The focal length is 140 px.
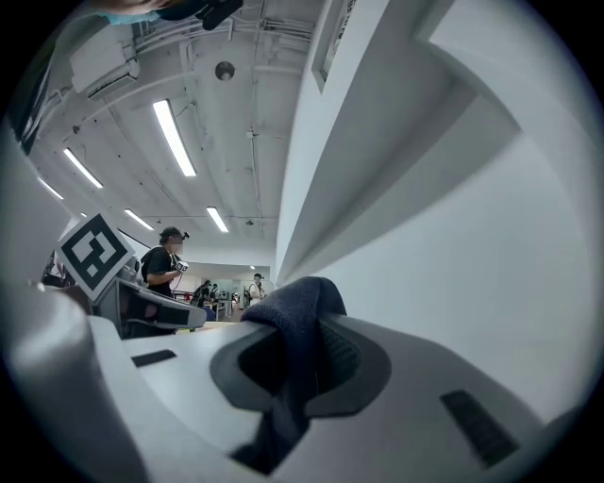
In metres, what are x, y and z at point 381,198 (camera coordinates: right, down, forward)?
(0.188, -0.104, 0.318)

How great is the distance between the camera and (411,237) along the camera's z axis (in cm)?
23.6

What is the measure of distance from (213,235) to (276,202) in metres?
2.81

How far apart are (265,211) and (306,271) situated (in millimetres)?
2538

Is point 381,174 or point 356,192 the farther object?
point 356,192

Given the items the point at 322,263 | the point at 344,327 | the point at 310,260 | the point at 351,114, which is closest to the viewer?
the point at 344,327

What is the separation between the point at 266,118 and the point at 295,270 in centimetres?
183.6

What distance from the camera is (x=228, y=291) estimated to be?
4793mm

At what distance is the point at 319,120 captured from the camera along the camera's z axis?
29.7cm

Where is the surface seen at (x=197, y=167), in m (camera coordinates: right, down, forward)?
(-1.964, -1.344, 2.069)

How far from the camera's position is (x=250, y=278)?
4.91 m

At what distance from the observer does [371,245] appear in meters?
0.35

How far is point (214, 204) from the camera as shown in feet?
10.08

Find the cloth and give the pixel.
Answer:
(289, 316)

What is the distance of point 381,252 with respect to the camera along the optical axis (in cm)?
31.6

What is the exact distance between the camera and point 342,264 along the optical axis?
511 millimetres

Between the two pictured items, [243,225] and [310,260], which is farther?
[243,225]

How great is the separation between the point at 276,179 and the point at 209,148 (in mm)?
1249
